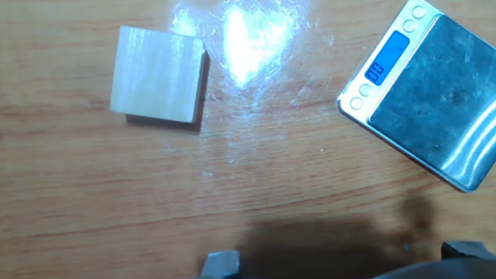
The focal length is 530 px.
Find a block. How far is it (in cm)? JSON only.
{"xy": [159, 70], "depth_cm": 36.9}
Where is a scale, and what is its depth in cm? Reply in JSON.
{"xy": [439, 93], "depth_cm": 41.0}
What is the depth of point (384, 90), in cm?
41.3
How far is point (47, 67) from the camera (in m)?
0.426
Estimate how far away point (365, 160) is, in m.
0.427
